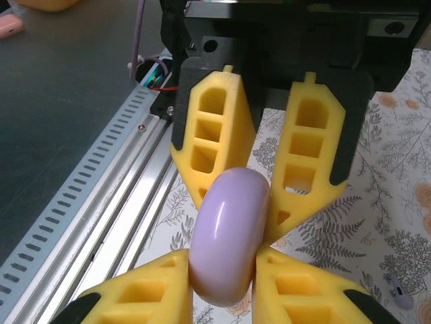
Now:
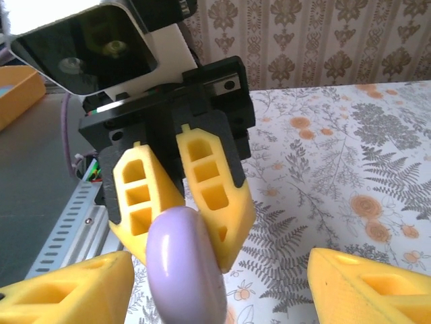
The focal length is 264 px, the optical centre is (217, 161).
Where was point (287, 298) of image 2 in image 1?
[321, 259]
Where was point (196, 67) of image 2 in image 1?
out of view
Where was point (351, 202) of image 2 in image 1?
[416, 189]
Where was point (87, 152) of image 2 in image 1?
[150, 56]
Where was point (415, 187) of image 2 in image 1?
out of view
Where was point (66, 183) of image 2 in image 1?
[123, 83]
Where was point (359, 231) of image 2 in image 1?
[415, 219]
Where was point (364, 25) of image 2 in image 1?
out of view
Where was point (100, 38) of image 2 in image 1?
moved
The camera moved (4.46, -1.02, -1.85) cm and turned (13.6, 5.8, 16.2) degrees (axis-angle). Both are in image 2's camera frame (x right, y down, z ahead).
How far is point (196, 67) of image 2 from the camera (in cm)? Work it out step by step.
Same point in image 1: out of view, so can't triangulate
Depth: about 14.7 cm
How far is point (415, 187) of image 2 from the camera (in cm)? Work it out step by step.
Same point in image 1: out of view, so can't triangulate
Depth: about 38.3 cm
